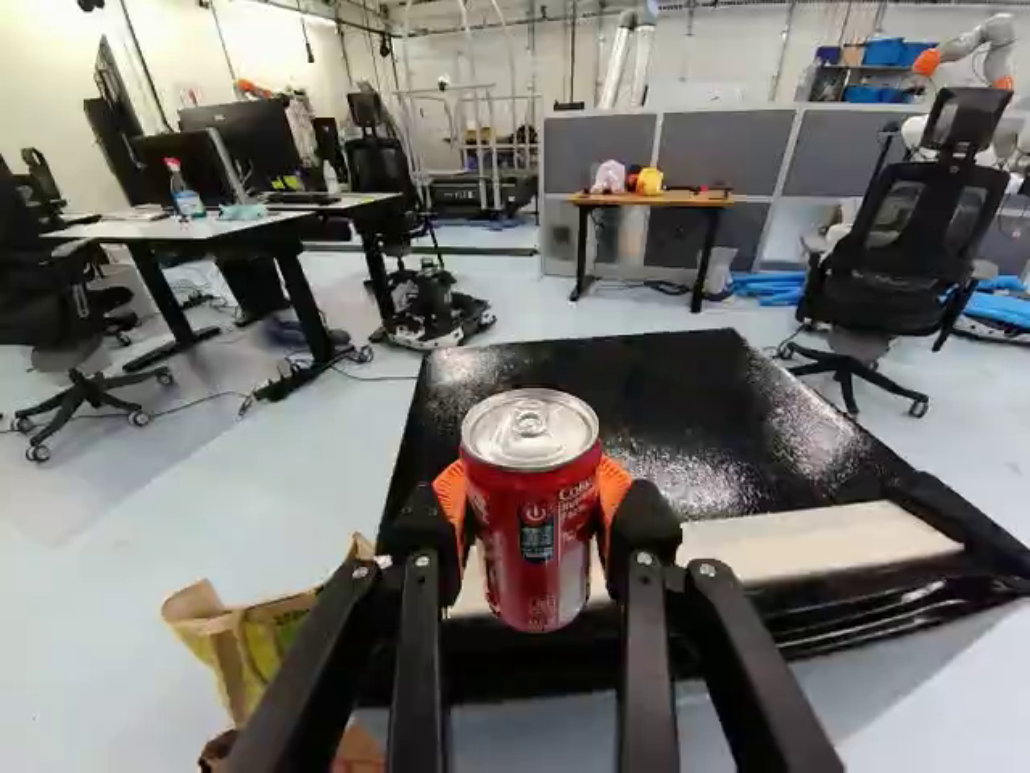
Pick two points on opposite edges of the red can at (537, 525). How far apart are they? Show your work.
True span ≈ 12.1 cm
Opposite edges: (525, 388), (547, 631)
Span in the image = √((547 − 525)² + (631 − 388)²) = 244 px
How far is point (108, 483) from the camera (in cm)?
146.7
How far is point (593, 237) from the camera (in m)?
3.116
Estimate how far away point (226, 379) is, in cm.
212.0
